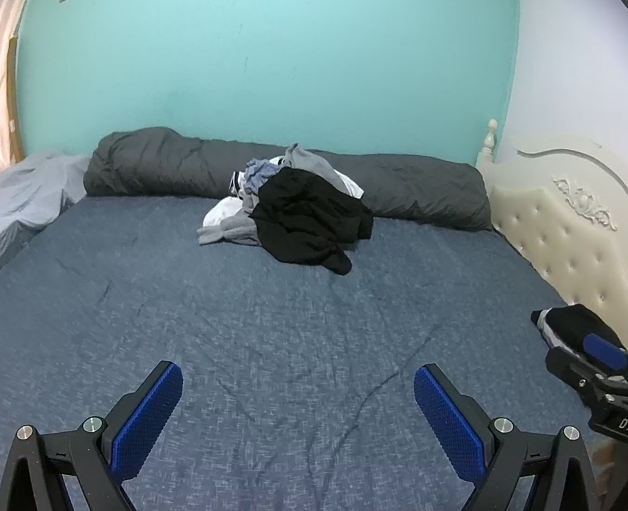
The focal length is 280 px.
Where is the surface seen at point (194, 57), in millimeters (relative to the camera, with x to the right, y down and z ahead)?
(-525, -925, 992)

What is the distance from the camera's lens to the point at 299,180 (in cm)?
90.0

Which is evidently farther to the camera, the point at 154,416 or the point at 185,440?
the point at 185,440

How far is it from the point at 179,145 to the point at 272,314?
86.0cm

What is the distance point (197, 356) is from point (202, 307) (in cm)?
13.3

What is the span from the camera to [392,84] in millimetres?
1162

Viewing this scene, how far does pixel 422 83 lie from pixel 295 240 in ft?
3.531

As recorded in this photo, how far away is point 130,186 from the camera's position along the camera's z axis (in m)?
0.923

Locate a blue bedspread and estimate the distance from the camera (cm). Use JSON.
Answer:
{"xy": [251, 315], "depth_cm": 57.2}

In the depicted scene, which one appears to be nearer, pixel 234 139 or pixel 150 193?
pixel 150 193

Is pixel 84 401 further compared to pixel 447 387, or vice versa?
pixel 84 401

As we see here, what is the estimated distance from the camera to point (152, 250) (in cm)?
70.0

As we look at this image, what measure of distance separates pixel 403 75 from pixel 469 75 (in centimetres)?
39.9

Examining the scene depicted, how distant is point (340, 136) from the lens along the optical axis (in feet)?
4.222

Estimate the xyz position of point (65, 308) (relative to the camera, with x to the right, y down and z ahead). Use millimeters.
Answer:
(-548, 104, 443)

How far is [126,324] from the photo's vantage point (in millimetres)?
467

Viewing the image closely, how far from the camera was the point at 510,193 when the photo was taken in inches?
44.97

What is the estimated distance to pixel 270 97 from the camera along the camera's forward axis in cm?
115.5
